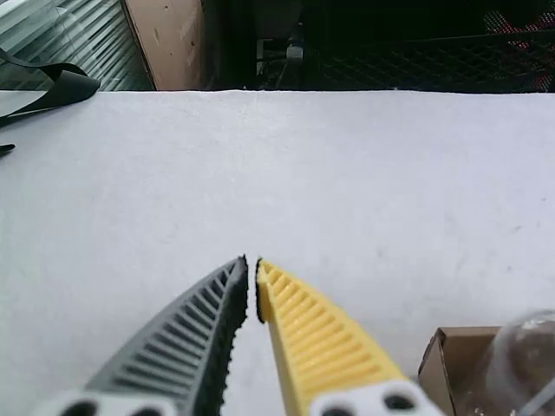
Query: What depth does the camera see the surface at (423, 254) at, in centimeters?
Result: The surface at (423, 254) sits about 26.6 cm away.
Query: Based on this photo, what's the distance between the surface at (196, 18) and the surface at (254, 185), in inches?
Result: Around 45.4 in.
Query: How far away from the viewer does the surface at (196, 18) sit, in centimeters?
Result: Approximately 128.8 cm.
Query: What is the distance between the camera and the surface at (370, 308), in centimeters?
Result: 24.3 cm or so.
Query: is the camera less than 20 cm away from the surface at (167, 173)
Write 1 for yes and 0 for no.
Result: 0
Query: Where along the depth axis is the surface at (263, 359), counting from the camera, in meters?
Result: The surface at (263, 359) sits about 0.228 m away.
